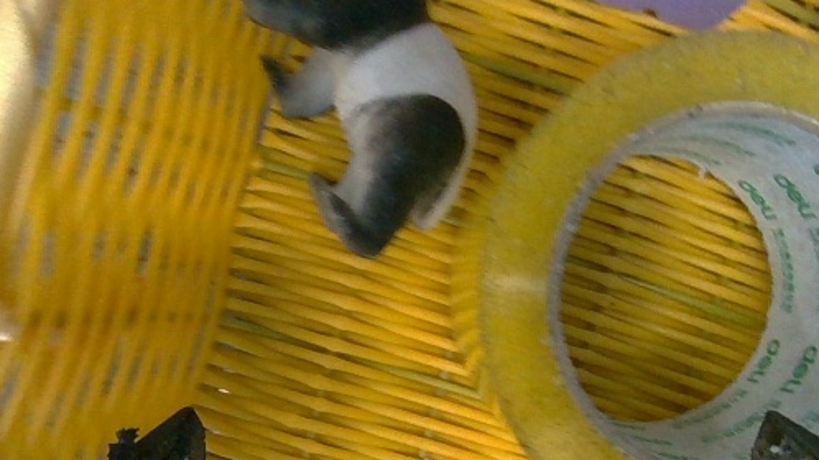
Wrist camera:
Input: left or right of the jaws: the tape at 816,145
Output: right
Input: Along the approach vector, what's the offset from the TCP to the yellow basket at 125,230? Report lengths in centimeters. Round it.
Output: 5 centimeters
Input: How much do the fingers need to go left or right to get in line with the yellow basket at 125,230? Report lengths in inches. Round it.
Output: left 3 inches
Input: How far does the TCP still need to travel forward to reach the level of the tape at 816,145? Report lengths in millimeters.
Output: 61 millimeters
